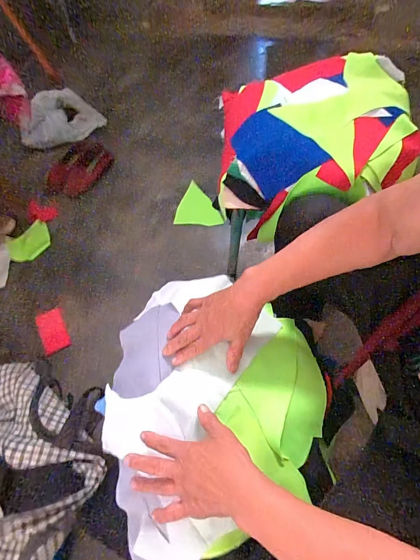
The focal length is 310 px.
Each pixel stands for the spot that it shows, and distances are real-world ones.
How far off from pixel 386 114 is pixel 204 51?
0.34m

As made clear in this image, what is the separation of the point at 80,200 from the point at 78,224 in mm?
84

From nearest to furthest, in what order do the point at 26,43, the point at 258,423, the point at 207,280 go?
the point at 258,423 < the point at 207,280 < the point at 26,43

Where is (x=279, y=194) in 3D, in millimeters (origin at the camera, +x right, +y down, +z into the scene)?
(115, -139, 505)

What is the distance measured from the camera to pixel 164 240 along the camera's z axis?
119.3 centimetres

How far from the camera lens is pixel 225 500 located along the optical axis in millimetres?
339

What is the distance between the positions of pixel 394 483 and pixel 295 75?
2.413 feet

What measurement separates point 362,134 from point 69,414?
82.6 cm

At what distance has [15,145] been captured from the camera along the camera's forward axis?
3.361 feet

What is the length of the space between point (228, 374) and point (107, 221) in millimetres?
844

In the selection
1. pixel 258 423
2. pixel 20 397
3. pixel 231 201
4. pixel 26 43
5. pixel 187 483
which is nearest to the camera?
pixel 187 483

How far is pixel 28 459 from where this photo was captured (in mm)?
660

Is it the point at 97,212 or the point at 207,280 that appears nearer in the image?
the point at 207,280

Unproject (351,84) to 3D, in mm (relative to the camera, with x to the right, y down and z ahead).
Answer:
(254, -350, 540)

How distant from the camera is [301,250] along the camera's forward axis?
418 mm

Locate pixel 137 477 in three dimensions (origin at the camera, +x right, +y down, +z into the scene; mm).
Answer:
(-90, 249, 408)

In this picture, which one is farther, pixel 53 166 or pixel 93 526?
pixel 53 166

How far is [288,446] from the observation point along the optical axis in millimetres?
426

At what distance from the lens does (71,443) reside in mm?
680

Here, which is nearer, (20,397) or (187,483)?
(187,483)

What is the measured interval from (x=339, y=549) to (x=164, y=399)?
0.26m

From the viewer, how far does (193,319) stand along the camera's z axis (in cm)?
46.9

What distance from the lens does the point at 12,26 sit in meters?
1.20
